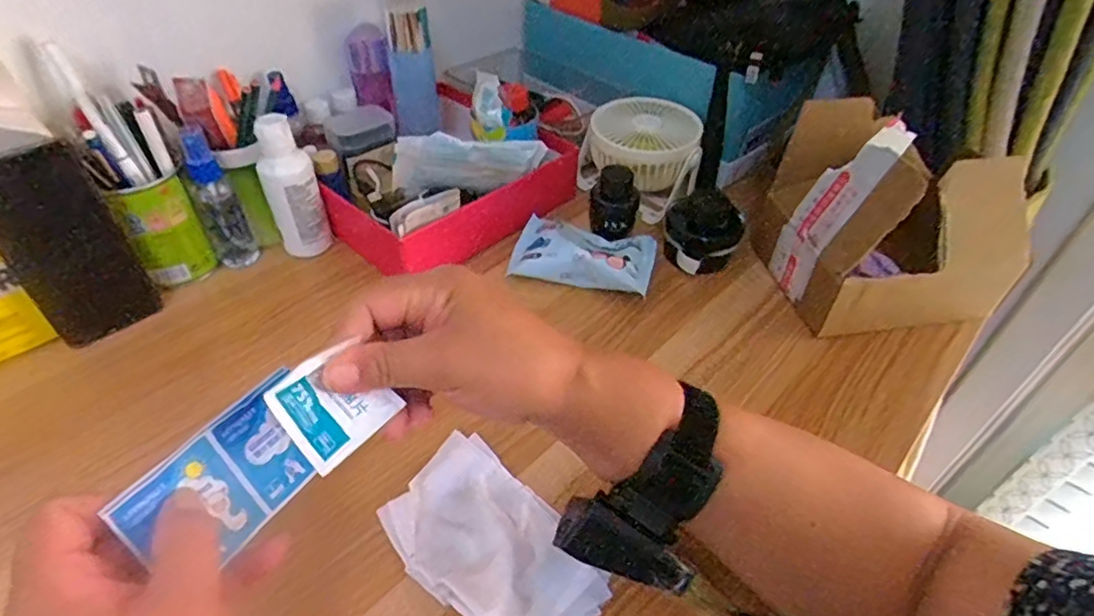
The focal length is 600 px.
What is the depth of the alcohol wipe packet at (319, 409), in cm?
27.5
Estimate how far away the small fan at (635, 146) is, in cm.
63.0
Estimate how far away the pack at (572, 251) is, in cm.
55.4
